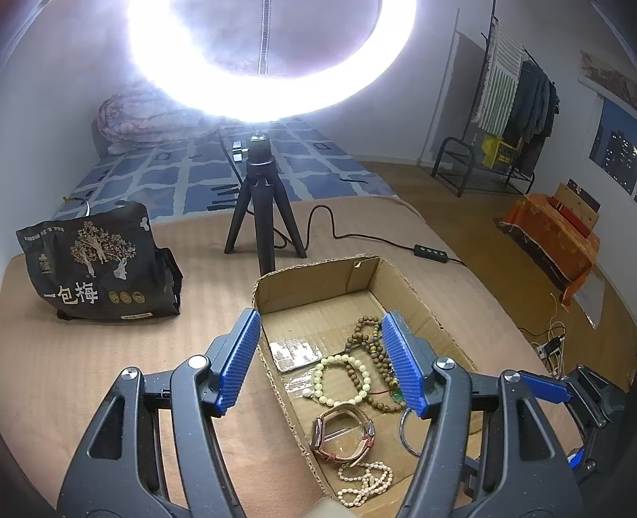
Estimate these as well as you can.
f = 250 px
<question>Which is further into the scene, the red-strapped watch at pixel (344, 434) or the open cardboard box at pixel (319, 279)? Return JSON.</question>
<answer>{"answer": "open cardboard box"}</answer>
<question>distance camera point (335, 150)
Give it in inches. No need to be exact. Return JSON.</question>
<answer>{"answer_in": 35}</answer>
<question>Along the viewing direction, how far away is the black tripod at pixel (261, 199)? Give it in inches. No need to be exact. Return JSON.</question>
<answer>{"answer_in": 10}</answer>
